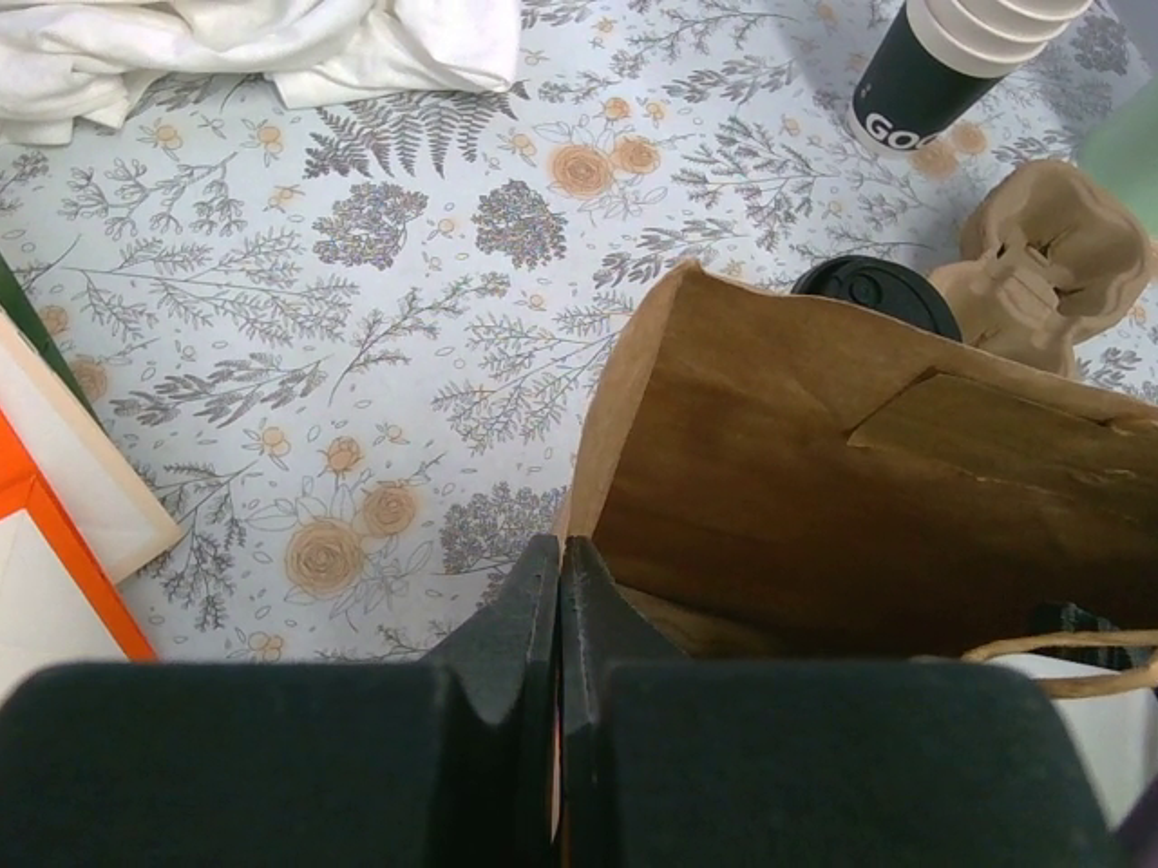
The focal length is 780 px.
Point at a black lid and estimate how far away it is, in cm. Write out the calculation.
Location: (867, 281)
Edge pixels: (813, 269), (949, 308)
Span in the image = sqrt((949 - 813)**2 + (308 - 269)**2) = 141 px
True span ~ 6.9 cm
Depth = focal length * true span / span in the image = 780 * 6.9 / 141 = 38.2 cm
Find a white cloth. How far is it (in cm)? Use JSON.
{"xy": [15, 64], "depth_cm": 40.8}
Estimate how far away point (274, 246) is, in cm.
45.1
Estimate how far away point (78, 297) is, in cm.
42.2
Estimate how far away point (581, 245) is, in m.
0.49
